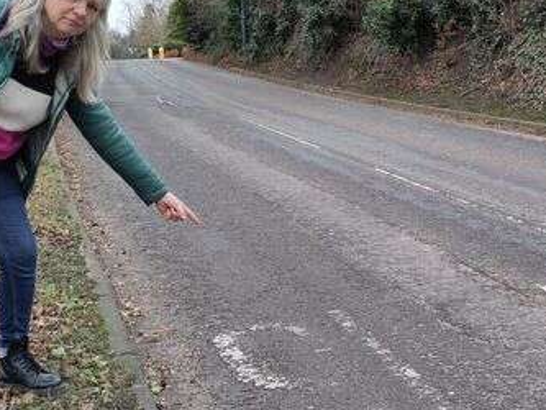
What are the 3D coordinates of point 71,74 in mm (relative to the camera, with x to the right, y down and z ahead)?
(-857, -554, 3850)

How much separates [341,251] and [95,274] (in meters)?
2.12

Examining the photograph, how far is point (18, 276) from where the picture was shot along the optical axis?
4142 mm

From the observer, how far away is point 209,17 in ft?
179

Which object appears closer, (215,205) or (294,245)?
(294,245)

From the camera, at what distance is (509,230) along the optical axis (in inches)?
321

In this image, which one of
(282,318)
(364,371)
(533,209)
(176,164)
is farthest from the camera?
(176,164)

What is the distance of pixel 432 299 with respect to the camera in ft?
20.2

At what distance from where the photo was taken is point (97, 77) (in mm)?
3939

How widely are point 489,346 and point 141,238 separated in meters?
4.19

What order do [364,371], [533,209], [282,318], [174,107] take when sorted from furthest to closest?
1. [174,107]
2. [533,209]
3. [282,318]
4. [364,371]

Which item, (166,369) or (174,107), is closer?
(166,369)

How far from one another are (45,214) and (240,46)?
38954 mm

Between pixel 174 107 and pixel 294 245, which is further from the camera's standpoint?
pixel 174 107

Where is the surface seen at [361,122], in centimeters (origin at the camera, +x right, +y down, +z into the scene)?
(193, -180, 1910)

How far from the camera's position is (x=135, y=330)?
5814mm

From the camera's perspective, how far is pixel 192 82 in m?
34.8

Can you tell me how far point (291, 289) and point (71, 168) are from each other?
7403mm

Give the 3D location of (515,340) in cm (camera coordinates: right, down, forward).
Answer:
(149, 83, 525)

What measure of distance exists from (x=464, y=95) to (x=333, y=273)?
16.2 meters

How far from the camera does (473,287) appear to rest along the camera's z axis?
6379 mm

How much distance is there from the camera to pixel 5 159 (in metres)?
3.94

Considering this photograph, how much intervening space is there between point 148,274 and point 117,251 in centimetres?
89
